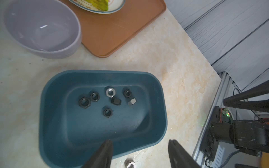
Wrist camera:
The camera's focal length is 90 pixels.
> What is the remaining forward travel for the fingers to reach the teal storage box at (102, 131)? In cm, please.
That'd be 9.8 cm.
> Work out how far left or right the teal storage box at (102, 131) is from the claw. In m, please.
For the teal storage box at (102, 131): 0.087 m left.
